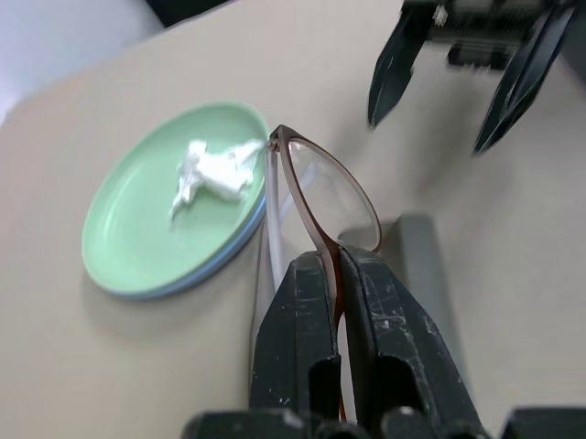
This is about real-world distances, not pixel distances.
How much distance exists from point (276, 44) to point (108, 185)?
0.232 metres

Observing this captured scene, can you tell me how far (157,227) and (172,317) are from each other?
0.085 m

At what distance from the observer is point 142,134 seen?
39.7cm

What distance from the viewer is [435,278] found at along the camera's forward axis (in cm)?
17.7

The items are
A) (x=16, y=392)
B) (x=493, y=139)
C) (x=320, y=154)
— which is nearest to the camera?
(x=320, y=154)

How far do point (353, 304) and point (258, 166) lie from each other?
220mm

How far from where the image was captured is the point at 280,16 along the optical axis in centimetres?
42.6

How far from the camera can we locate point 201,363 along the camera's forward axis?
229 millimetres

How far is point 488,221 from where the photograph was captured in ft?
0.685

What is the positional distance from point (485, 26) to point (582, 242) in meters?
0.128

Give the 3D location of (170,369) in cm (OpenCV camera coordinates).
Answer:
(-8.0, 9.7, 23.6)

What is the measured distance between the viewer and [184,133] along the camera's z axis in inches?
14.05

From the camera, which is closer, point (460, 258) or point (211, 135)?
point (460, 258)

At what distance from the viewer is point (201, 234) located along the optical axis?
277 millimetres

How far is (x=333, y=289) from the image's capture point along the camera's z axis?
0.283ft

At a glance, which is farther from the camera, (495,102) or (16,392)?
(16,392)

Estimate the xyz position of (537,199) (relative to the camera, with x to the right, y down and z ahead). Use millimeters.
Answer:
(140, -13, 205)

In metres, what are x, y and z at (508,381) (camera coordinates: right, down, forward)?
(0.102, 0.075, 0.168)

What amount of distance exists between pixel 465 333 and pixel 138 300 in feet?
0.743

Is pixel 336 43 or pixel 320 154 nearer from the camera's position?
pixel 320 154

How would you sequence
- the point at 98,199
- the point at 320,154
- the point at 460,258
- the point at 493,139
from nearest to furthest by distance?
the point at 320,154
the point at 493,139
the point at 460,258
the point at 98,199

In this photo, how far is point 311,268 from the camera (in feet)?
0.268
